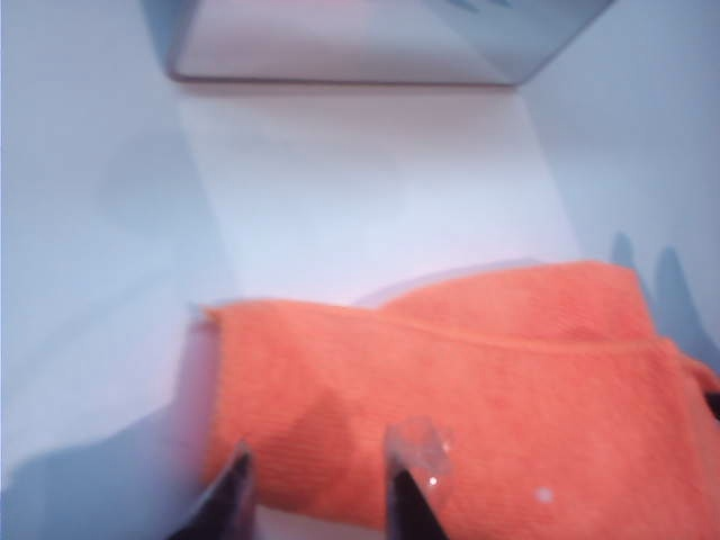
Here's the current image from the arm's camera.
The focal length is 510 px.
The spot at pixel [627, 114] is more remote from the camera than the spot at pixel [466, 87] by 14.1 centimetres.
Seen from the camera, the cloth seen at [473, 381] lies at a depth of 16.2 centimetres.
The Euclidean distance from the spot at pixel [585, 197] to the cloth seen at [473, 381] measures 19.4 centimetres.
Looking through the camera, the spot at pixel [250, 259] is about 14.9 centimetres away.
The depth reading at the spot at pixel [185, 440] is 12.8 centimetres.
